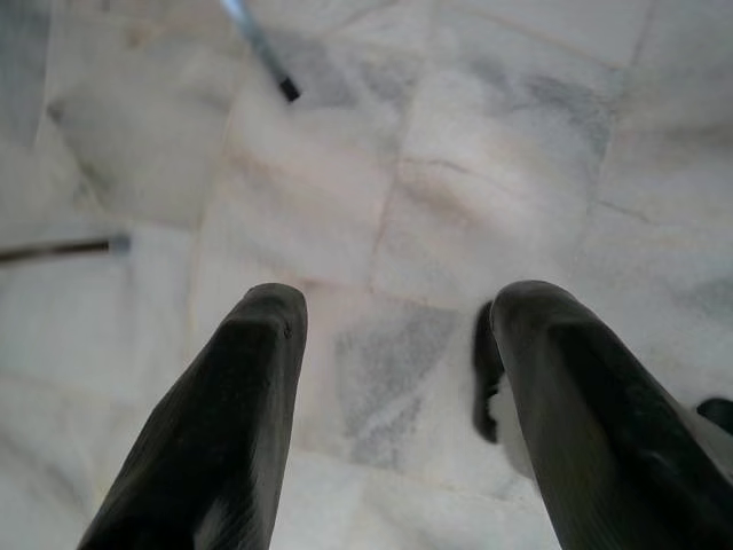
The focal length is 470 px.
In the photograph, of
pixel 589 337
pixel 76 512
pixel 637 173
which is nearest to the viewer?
pixel 589 337

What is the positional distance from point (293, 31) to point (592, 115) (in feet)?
1.466

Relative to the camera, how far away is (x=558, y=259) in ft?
2.107

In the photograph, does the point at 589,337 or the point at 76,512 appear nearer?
the point at 589,337

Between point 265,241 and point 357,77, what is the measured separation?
0.901ft

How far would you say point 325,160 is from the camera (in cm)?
68.3

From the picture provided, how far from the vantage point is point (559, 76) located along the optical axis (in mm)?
651

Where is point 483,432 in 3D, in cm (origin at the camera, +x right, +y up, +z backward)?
(15.6, -21.9, -64.6)

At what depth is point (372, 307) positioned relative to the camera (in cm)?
66.7

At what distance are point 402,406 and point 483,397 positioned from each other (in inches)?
4.46

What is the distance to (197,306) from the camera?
0.704 metres

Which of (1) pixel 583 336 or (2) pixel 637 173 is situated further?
(2) pixel 637 173

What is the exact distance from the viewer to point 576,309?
81mm

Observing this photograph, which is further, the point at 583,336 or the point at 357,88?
the point at 357,88

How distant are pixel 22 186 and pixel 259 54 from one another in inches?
18.95

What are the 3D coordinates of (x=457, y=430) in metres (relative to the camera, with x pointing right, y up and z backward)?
(0.120, -0.217, -0.650)

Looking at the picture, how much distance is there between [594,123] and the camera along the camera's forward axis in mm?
644

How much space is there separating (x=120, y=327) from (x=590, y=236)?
2.337 ft

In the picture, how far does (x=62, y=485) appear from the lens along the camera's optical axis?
29.89 inches

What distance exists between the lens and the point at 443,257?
0.658 m

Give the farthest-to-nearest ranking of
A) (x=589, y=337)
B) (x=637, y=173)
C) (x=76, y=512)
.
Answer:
1. (x=76, y=512)
2. (x=637, y=173)
3. (x=589, y=337)

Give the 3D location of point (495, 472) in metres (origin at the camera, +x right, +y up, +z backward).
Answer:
(0.172, -0.275, -0.645)

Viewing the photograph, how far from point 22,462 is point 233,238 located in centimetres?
52.7
